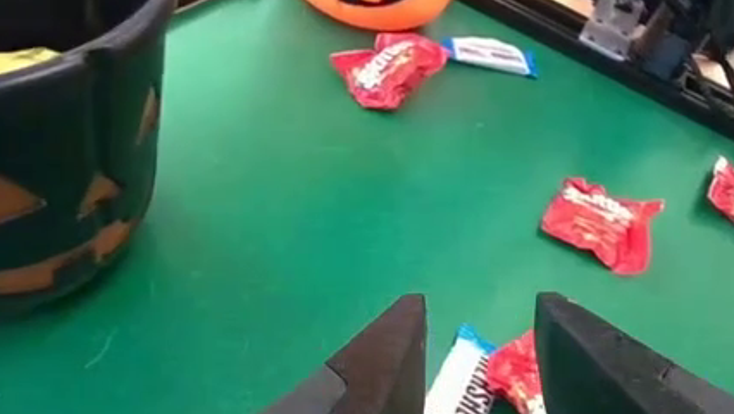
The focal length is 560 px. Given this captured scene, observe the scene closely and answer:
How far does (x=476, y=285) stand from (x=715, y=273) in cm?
19.4

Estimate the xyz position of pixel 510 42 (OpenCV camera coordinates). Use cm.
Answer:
(14.3, -16.3, 54.3)

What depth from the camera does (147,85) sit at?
217 mm

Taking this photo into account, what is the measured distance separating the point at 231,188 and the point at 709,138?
44.2cm

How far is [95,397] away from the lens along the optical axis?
0.24 m

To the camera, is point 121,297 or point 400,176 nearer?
point 121,297

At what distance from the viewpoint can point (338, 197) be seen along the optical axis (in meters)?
0.35

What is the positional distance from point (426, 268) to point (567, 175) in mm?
161

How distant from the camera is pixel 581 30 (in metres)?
0.57

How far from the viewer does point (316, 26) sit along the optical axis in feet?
1.56

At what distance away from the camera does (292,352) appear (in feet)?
0.89

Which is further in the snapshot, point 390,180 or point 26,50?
point 390,180

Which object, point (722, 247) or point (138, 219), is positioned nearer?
point (138, 219)

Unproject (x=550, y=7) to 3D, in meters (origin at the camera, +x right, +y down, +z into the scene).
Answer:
(0.198, -0.214, 0.586)

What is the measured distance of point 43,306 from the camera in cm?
26.5

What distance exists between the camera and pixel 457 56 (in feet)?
1.60

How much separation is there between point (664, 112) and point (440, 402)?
1.337 ft

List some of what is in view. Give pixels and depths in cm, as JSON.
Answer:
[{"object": "red packet", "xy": [524, 406], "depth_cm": 25.6}]
